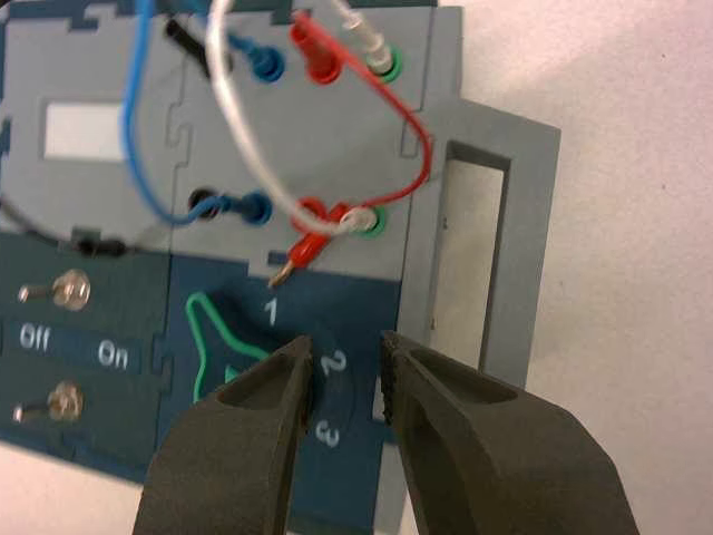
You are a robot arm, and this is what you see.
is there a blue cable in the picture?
yes, there is.
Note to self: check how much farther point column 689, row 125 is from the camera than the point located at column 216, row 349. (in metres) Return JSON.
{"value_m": 0.059}
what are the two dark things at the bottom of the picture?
they look like the two fingers of the gripper.
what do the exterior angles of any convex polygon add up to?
taking one at each corner, they always add up to 360 degrees.
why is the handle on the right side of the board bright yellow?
it isn't yellow, the handle on the right side is grey.
